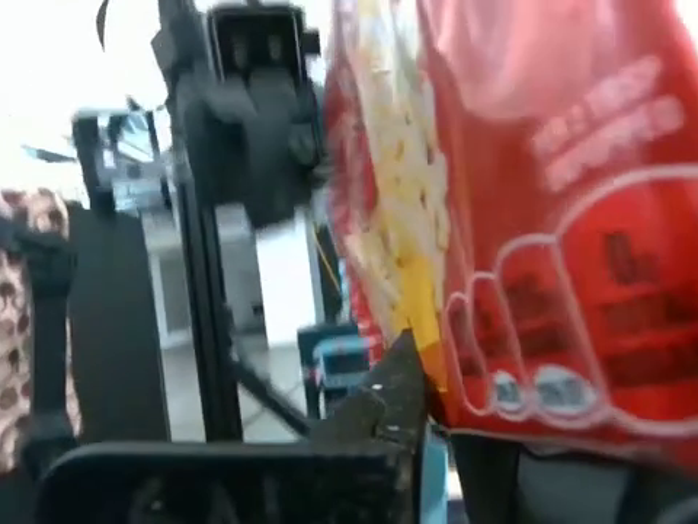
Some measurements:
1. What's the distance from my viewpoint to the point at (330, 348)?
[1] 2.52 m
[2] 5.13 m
[1] 2.52 m
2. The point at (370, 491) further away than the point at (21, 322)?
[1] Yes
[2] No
[2] No
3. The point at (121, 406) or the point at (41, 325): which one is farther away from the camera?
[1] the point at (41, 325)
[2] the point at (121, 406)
[2] the point at (121, 406)
